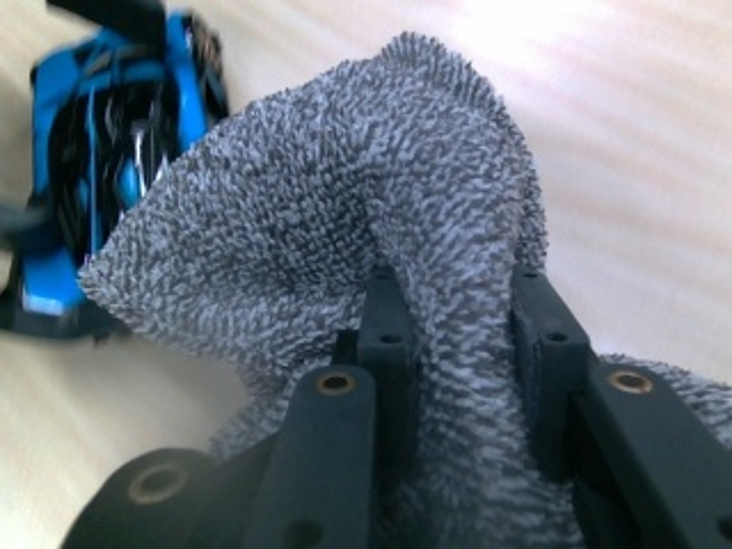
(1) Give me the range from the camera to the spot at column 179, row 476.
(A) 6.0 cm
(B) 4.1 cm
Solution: (A) 6.0 cm
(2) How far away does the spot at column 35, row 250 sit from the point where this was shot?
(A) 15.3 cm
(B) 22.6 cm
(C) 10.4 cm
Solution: (A) 15.3 cm
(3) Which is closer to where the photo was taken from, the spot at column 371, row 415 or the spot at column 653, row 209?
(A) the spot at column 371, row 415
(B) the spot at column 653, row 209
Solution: (A) the spot at column 371, row 415
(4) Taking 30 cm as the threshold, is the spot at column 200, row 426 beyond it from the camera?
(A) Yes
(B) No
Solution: (B) No
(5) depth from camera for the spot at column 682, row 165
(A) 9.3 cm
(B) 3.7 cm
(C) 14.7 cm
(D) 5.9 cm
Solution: (C) 14.7 cm
